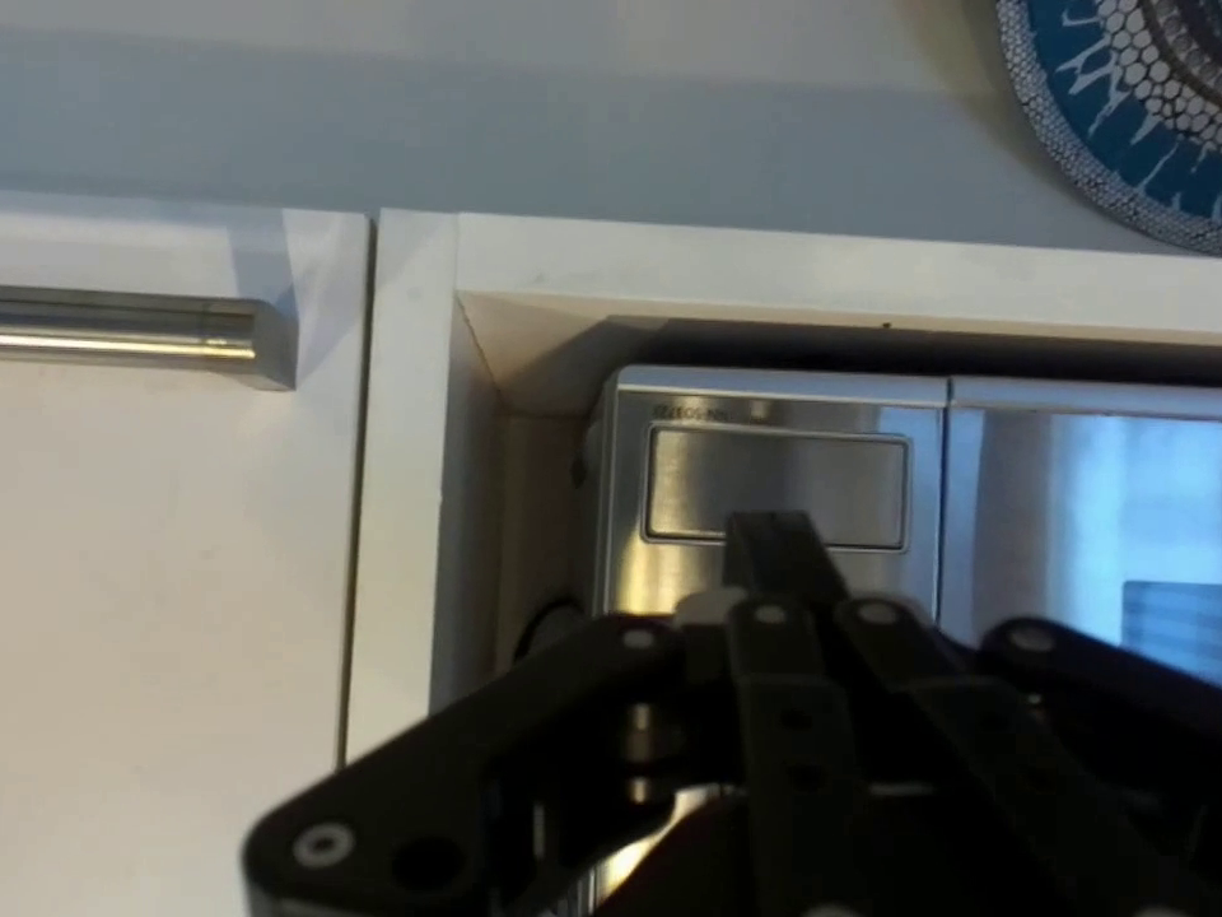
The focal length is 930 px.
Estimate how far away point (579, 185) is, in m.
0.64
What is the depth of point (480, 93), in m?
0.63
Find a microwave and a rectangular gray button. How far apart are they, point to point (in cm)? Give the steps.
Microwave: pixel (1150, 538), depth ≈ 24.0 cm
Rectangular gray button: pixel (733, 485), depth ≈ 23.9 cm
Gap across the image ≈ 10.8 cm
Depth gap = 24.0 - 23.9 = 0.1 cm
Straight-line distance = sqrt(gap across the image^2 + depth gap^2) = sqrt(10.8^2 + 0.1^2) = 10.8 cm
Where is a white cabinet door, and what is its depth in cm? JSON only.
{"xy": [56, 562], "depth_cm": 22.2}
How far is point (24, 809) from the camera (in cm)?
21.9
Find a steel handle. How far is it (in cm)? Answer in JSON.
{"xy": [31, 334], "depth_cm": 20.0}
